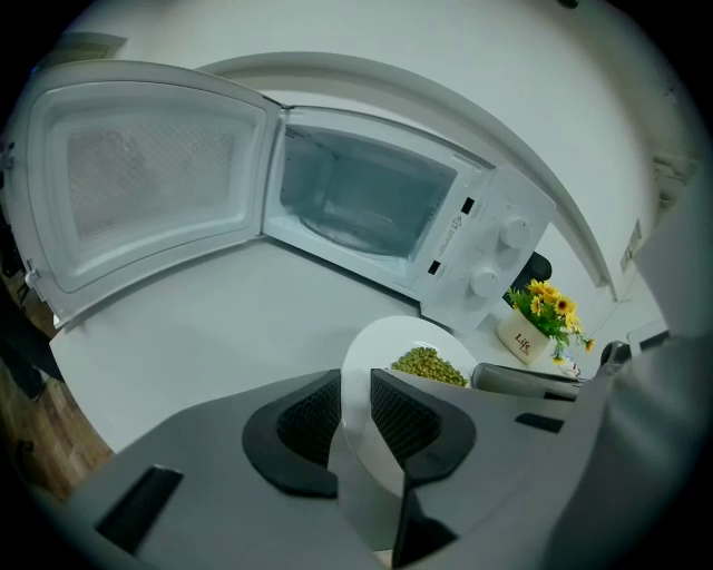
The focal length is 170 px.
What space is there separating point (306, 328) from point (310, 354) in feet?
0.11

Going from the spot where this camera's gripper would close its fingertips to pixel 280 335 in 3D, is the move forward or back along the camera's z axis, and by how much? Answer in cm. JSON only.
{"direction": "forward", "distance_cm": 6.1}

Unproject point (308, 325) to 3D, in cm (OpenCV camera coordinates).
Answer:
(-5.9, 4.5, 19.5)

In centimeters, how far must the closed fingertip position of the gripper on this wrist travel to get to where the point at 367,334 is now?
3.1

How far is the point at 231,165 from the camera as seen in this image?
180 millimetres

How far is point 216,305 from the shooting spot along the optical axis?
0.545ft

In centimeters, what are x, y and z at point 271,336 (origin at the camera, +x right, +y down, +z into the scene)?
(-9.2, 5.2, 16.5)

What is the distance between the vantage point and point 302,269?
11.26 inches

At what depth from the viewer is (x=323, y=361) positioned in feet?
0.54

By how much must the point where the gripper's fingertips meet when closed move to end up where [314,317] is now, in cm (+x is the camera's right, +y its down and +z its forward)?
(-6.2, -1.5, 9.9)

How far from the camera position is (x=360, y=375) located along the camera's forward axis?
0.12 metres

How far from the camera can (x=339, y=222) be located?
432 millimetres

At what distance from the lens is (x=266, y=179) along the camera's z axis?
9.82 inches

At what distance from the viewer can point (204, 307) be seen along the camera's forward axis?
0.513 ft

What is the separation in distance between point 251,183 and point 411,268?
0.30 metres

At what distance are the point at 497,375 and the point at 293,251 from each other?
373 millimetres

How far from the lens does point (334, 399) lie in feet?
0.32

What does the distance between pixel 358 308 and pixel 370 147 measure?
25.7cm

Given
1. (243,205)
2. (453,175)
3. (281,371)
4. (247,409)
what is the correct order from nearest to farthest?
(247,409) → (281,371) → (453,175) → (243,205)

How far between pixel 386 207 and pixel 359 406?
49.7 cm

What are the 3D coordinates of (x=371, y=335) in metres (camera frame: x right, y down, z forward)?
(0.012, 0.040, 0.138)

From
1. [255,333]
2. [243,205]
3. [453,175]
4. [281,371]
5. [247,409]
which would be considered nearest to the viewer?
[247,409]

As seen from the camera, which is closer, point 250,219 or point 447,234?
point 447,234

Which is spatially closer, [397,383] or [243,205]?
[397,383]

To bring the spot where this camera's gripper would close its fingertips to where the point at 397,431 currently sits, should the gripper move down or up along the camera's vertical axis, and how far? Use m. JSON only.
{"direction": "down", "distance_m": 0.027}

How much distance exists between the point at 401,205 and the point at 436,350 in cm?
42.8

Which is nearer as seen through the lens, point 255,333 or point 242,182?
point 255,333
